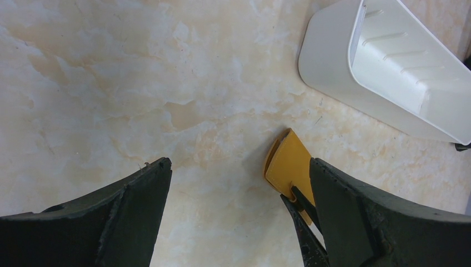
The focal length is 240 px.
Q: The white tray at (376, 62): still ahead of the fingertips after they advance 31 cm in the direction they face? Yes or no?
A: No.
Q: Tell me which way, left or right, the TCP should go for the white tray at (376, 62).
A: Right.
